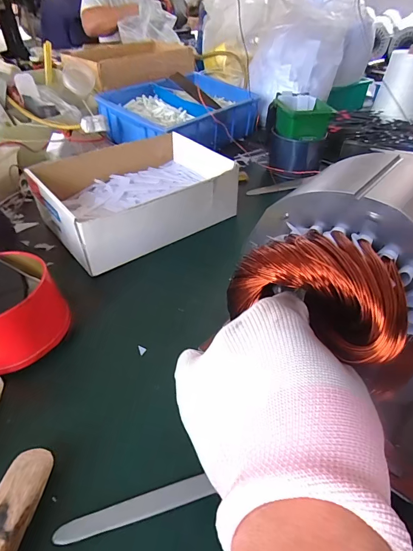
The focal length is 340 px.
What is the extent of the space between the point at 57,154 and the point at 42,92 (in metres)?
0.184

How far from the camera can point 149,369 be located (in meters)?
0.325

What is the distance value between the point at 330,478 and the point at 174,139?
554mm

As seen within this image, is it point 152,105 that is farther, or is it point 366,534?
point 152,105

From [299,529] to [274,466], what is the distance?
2.0 centimetres

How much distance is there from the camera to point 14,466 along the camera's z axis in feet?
0.793

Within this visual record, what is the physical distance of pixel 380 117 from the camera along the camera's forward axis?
2.602 feet

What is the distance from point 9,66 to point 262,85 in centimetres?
91.2

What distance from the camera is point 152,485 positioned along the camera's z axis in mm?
246

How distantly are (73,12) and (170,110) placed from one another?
85.93 inches

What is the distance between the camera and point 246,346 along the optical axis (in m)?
0.158

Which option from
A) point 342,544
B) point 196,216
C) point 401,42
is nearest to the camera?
point 342,544

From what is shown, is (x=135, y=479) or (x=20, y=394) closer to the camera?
(x=135, y=479)

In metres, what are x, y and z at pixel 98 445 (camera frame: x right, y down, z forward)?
(-0.084, 0.134, 0.272)

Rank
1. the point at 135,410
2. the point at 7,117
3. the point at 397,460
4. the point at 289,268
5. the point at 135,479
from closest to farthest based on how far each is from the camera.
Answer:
the point at 289,268 → the point at 397,460 → the point at 135,479 → the point at 135,410 → the point at 7,117

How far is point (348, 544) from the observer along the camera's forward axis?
4.09 inches

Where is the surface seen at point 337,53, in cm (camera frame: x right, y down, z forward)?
(29.2, -49.1, 74.1)

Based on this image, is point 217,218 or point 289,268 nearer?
point 289,268

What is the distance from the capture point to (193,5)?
198.8 cm

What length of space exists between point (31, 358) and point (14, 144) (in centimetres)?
43.6

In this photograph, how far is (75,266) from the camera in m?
0.441

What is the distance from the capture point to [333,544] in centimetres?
10.5

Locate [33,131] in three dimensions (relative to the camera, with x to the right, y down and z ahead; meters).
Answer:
(-0.310, -0.259, 0.637)
